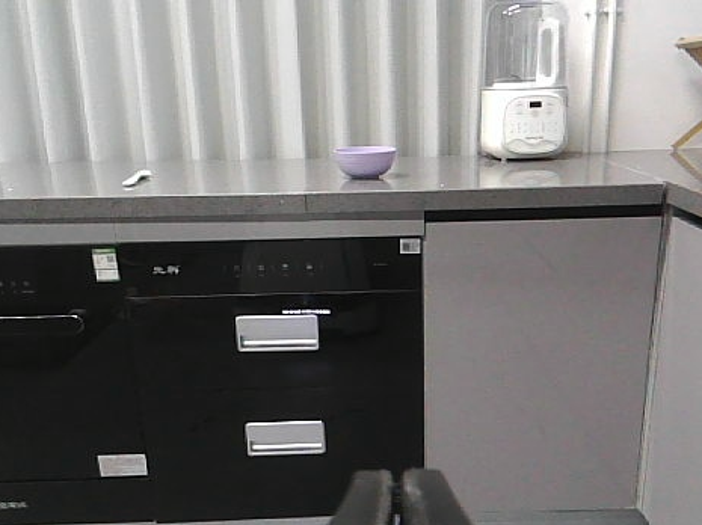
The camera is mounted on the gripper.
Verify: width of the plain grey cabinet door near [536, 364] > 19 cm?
yes
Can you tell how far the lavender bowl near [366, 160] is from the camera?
150.6 cm
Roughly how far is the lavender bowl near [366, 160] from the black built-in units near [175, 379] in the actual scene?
58.5 cm
